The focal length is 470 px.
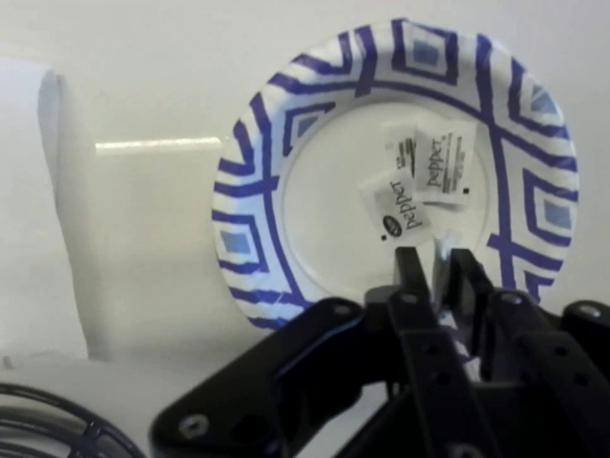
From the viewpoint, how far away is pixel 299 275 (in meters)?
0.219

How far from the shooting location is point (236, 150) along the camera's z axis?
0.570ft

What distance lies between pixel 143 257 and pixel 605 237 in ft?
0.754

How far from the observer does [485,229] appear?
21.8 centimetres

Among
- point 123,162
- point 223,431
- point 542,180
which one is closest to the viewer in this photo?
point 223,431

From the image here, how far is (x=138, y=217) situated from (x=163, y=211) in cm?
1.1

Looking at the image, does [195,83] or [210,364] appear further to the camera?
[210,364]

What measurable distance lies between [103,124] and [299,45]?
8.9 cm

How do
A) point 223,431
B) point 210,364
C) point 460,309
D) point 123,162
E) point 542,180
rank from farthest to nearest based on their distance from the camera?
1. point 210,364
2. point 123,162
3. point 542,180
4. point 460,309
5. point 223,431

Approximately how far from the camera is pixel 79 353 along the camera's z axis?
8.84 inches

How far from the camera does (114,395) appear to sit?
0.246 m

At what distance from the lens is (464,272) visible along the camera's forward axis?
14.9 cm

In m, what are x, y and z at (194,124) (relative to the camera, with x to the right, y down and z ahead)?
(-0.047, -0.045, 0.207)

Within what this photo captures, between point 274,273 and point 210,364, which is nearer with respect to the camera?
point 274,273

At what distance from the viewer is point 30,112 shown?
183mm

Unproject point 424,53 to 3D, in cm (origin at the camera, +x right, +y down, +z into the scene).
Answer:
(4.4, -6.4, 16.6)

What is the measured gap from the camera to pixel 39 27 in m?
0.194

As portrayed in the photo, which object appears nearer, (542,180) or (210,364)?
(542,180)

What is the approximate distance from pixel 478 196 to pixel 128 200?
161 millimetres

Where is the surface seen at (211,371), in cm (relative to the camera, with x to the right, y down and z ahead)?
(-4.7, 7.3, 24.4)

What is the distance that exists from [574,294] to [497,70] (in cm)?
13.8

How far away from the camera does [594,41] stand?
200 mm

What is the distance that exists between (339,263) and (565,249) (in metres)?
0.101
